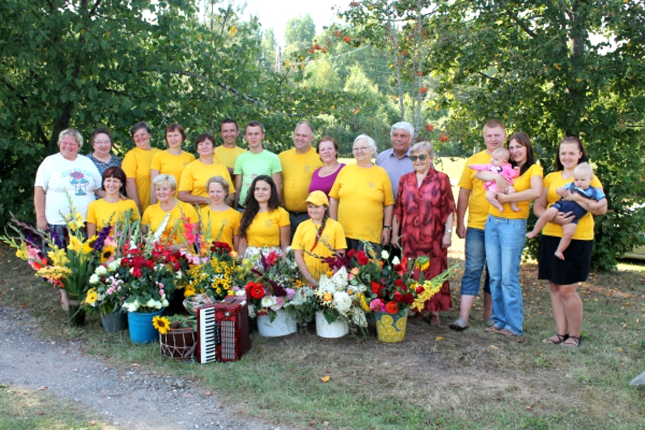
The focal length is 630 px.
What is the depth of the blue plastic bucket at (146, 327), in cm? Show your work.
Edge pixels: (127, 313), (162, 313)
Real span ~ 29.5 cm
Span in the image = 162 - 127 = 35 px
Depth = focal length * real span / span in the image = 630 * 29.5 / 35 = 531.0 cm
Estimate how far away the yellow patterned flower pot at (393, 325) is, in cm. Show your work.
Edge pixels: (375, 327), (406, 327)
Real span ~ 26.0 cm
Span in the image = 406 - 375 = 31 px
Depth = focal length * real span / span in the image = 630 * 26.0 / 31 = 528.4 cm
